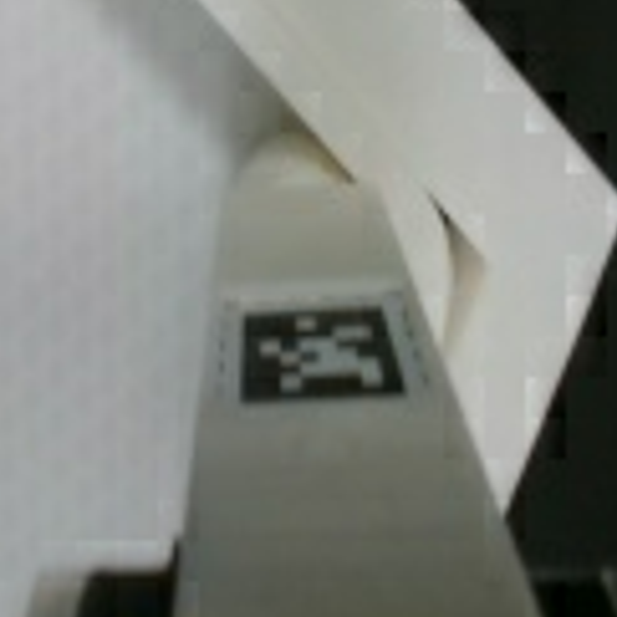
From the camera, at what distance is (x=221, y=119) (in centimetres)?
17.8

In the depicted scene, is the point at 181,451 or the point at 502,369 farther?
the point at 181,451

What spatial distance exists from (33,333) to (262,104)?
0.060 meters

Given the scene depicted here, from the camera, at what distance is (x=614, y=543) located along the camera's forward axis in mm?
203

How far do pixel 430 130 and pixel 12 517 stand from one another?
0.110 m

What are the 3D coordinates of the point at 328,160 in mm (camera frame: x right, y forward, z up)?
(4, 163, 17)

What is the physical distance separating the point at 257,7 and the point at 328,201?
25 millimetres

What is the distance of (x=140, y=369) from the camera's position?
0.186 m

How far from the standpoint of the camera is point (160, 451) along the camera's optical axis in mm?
190

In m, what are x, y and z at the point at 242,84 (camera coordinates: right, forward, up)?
(-0.015, 0.177, 0.028)

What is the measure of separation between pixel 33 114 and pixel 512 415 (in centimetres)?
10.8

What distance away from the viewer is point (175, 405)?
188mm

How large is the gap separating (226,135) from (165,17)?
2.0 cm

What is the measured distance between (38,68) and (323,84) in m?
0.066

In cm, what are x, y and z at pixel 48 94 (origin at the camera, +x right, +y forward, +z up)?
(-5.7, 17.4, 2.6)

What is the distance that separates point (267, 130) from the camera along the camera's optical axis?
0.179 metres

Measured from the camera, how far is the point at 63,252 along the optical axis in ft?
0.592

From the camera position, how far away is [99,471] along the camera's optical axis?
189 millimetres

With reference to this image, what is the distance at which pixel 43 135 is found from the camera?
0.176 m

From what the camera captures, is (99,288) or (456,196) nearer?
(456,196)
